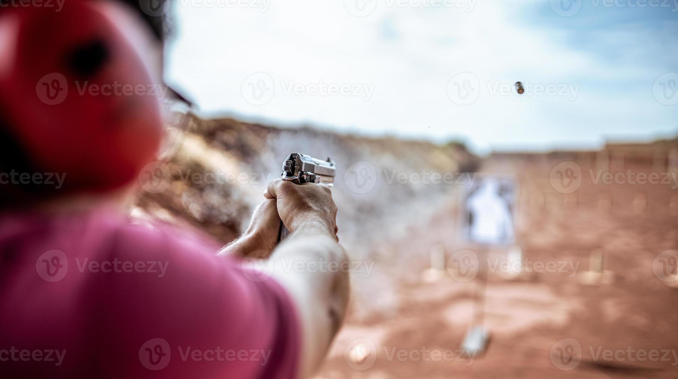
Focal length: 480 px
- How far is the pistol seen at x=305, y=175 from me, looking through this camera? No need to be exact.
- Approximately 29 inches.
